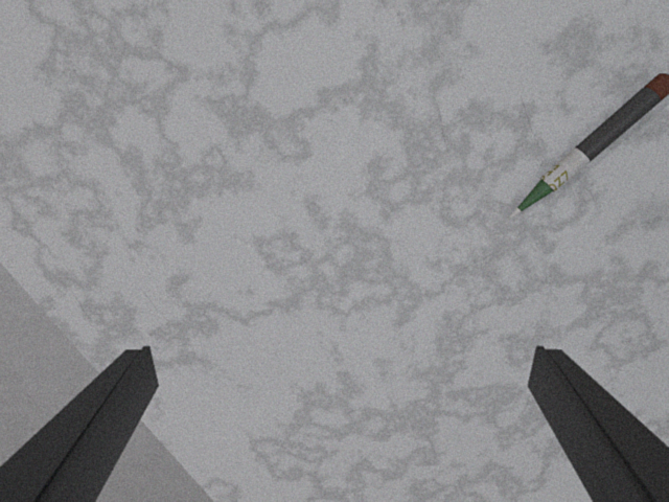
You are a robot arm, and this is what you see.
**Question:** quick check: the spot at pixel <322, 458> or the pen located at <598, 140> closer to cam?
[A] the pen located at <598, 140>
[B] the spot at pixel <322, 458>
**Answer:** [A]

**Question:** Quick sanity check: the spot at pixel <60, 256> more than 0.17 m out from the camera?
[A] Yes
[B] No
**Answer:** [A]

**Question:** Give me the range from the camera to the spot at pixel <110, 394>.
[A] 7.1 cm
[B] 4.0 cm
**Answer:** [A]

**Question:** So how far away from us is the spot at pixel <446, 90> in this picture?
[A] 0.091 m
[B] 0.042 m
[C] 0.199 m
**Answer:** [C]

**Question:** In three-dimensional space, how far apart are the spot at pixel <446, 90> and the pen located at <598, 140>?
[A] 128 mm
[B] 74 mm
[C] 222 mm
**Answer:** [B]

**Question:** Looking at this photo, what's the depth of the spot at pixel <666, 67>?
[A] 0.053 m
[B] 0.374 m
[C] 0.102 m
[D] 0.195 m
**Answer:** [D]

